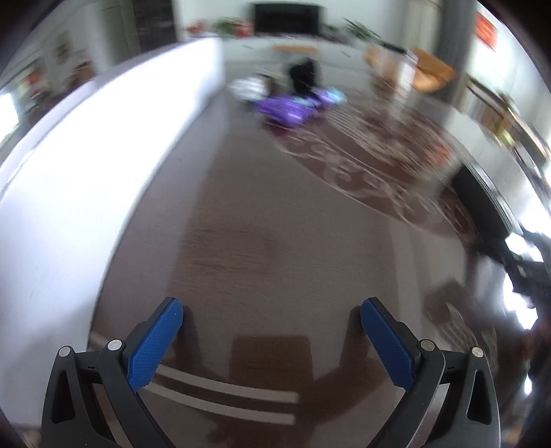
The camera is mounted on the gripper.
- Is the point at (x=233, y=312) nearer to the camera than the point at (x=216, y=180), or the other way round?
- the point at (x=233, y=312)
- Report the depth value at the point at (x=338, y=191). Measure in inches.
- 6.4 inches
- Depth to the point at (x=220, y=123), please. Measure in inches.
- 8.5 inches
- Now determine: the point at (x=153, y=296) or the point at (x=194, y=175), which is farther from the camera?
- the point at (x=194, y=175)
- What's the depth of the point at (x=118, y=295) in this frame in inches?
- 4.4 inches
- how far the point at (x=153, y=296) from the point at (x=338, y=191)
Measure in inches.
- 6.1 inches
